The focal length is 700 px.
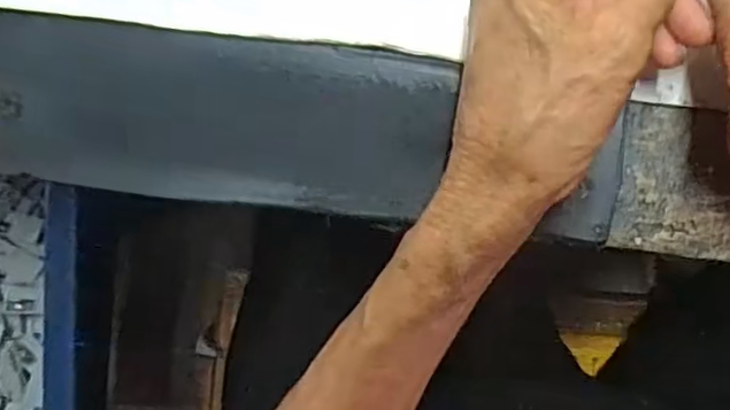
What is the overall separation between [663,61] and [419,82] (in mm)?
84

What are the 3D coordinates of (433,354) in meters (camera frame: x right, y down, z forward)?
(0.024, 0.049, 0.228)

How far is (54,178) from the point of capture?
0.867 feet

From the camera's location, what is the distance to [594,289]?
46.5cm

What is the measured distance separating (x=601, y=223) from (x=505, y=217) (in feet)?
0.218

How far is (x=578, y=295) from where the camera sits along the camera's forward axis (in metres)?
0.460

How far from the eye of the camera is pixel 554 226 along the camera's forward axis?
0.796 ft

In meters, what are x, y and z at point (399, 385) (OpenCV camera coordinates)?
(0.013, 0.058, 0.228)

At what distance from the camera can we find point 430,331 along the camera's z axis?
0.218m

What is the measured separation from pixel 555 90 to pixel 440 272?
0.204 feet

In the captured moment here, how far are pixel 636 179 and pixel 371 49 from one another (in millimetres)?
109

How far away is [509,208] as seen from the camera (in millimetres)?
193

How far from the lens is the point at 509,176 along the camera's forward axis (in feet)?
0.623

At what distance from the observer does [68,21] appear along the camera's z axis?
25.9 cm

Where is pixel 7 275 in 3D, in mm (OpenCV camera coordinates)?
(-175, 36, 408)

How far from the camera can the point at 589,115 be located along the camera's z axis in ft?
0.602
